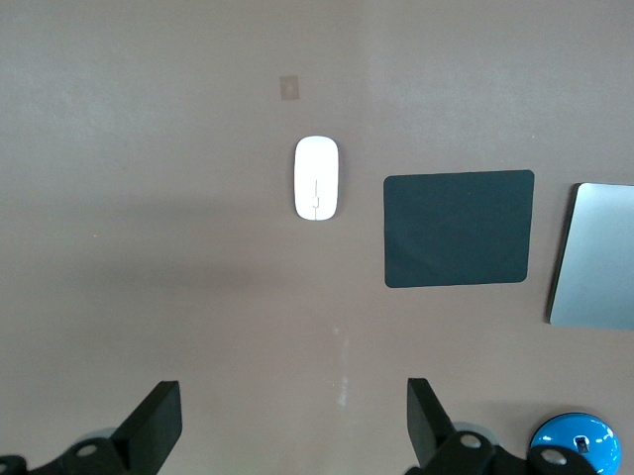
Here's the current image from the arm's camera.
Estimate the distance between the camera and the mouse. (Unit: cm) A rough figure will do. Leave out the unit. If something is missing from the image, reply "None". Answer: 51
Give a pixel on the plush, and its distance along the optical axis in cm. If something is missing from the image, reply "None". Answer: None
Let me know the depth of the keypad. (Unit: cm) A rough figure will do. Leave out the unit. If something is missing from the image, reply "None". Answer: None
